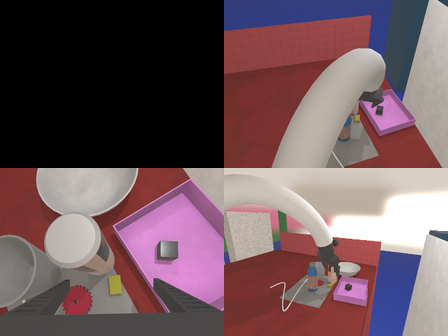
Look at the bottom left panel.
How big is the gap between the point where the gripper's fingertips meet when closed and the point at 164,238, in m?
0.14

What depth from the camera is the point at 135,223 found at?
0.25 metres

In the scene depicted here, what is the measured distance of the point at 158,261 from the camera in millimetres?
232

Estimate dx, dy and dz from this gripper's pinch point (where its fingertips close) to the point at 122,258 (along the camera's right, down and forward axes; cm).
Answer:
(2.0, -2.3, 9.7)

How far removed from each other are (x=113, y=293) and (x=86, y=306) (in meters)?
0.05

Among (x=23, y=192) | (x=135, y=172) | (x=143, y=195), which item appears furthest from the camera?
(x=23, y=192)

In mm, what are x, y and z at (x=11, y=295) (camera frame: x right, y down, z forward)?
(-146, 64, 195)

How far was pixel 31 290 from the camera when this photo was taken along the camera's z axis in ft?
0.55

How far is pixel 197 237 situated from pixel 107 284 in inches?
6.95

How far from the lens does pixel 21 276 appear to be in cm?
23.8

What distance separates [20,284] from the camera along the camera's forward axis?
0.751 ft

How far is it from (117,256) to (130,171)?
0.16 metres

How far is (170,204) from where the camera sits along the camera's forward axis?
0.25 metres

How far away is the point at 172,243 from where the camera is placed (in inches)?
8.25

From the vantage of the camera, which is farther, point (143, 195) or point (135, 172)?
point (143, 195)

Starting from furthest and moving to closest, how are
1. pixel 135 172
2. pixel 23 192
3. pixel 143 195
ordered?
pixel 23 192 → pixel 143 195 → pixel 135 172

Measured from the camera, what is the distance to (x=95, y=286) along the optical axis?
0.24 meters

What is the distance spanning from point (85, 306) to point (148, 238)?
0.16 metres

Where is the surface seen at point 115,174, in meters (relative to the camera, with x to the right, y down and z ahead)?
(0.007, -0.158, 0.273)

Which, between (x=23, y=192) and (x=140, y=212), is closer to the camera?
(x=140, y=212)

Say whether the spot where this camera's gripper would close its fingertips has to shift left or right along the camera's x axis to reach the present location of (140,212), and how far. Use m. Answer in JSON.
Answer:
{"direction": "right", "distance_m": 0.050}

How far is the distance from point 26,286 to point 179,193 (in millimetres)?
326

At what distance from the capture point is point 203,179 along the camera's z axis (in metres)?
0.59

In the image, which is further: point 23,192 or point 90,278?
point 23,192

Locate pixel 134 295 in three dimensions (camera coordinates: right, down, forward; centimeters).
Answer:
(3.8, 7.5, 22.8)

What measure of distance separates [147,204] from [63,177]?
181 mm
